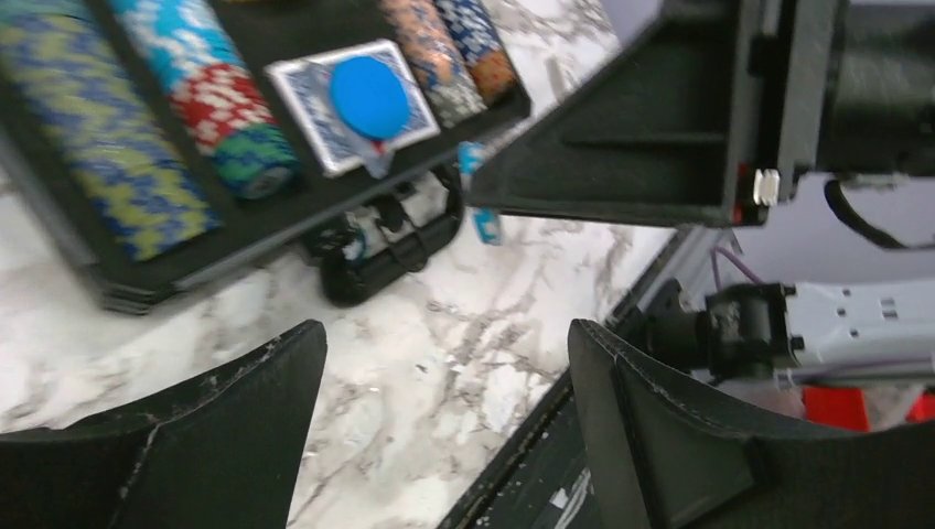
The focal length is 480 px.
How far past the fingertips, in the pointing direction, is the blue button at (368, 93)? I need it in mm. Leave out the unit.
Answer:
170
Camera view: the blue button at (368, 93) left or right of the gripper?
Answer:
left
